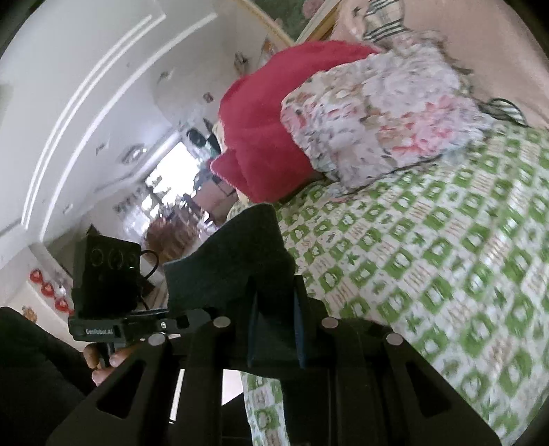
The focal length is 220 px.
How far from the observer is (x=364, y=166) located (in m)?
0.404

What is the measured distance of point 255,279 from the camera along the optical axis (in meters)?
0.121

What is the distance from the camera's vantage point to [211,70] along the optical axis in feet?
7.629

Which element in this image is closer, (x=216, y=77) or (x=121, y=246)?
(x=121, y=246)

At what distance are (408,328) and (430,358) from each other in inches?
2.09

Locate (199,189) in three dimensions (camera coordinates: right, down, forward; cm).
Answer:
(-98.5, -44.3, 268.7)

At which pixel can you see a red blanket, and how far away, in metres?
(262, 136), 0.488 metres

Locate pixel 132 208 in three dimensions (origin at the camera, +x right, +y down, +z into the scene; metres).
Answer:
(-3.397, -0.370, 4.298)

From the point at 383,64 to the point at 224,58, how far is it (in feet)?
9.442

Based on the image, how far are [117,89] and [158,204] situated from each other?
3478 millimetres

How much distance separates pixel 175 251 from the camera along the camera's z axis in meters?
4.226

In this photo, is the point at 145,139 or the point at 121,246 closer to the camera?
the point at 121,246

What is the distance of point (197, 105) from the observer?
2.581m

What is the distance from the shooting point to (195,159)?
10.312 ft

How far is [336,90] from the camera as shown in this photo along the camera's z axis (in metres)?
0.391

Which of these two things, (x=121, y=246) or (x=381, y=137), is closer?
(x=121, y=246)

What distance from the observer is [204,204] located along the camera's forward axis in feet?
8.857

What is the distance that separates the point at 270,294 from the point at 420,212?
0.308m
